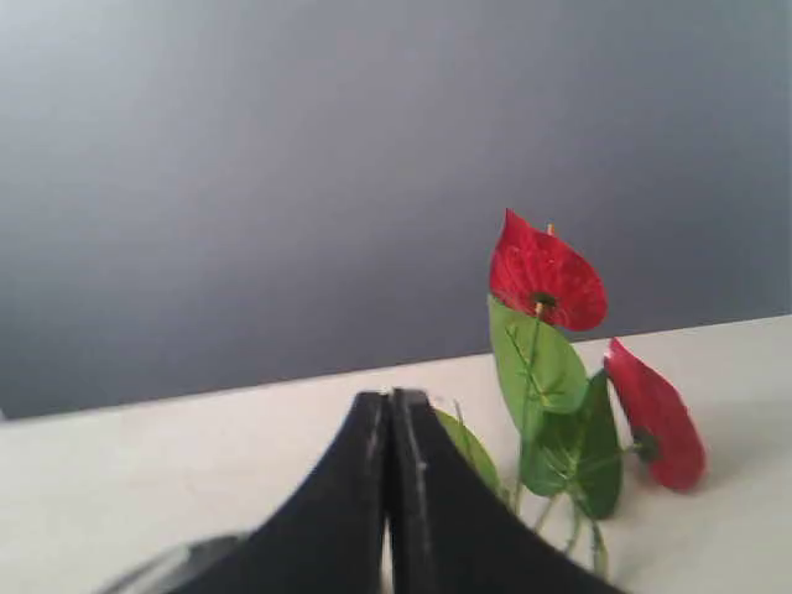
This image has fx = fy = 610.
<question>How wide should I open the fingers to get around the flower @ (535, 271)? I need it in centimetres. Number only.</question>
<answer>6.1</answer>
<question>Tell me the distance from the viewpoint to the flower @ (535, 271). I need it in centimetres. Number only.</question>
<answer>48.3</answer>
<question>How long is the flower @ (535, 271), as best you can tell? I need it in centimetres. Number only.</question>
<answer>10.0</answer>
